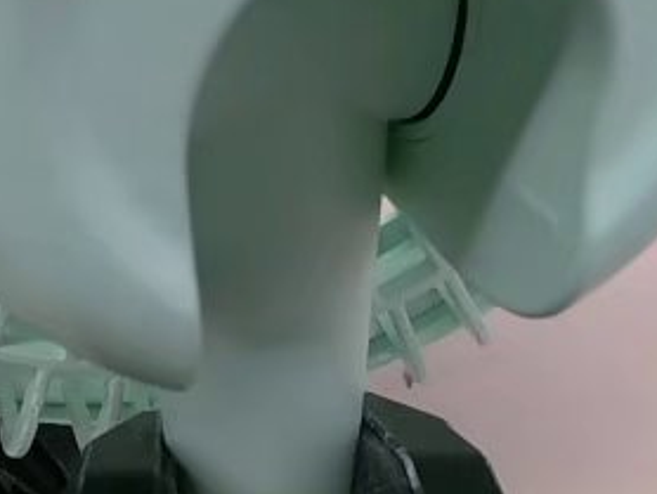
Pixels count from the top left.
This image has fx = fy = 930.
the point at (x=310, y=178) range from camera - 6.4cm
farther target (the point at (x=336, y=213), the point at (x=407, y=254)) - the point at (x=407, y=254)
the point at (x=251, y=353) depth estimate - 7.1cm
